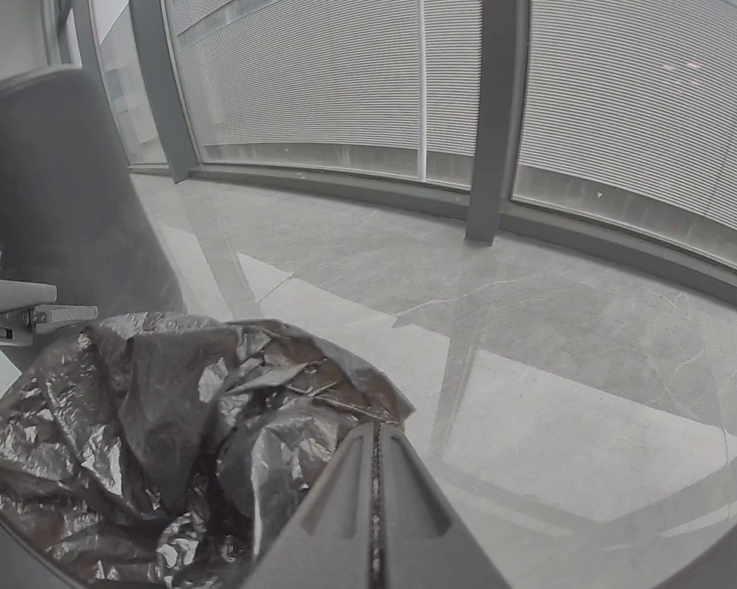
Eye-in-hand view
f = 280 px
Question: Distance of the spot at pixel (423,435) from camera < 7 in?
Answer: Nope

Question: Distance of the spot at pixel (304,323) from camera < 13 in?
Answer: Nope

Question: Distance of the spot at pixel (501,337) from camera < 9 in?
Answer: Nope

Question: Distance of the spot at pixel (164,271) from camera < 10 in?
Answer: Nope

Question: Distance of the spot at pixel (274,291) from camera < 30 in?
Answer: Yep

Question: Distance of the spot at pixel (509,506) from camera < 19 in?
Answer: Yep

